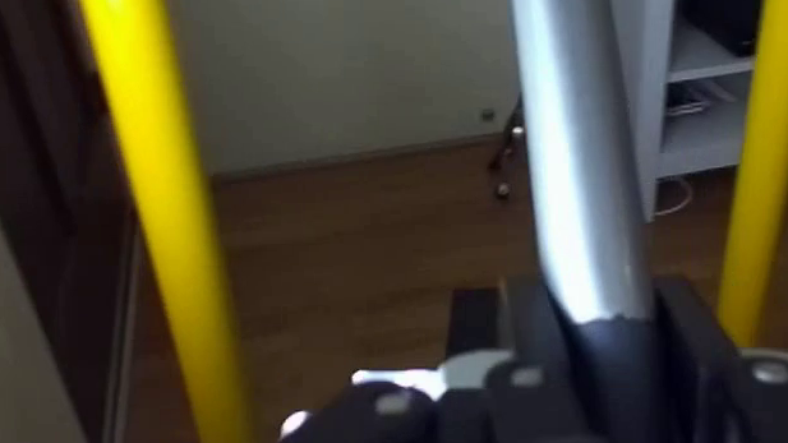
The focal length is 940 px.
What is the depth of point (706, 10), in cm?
188.7
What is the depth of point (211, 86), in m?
2.038
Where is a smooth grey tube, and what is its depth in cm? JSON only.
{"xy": [575, 114], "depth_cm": 15.8}
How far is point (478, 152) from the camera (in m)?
2.221
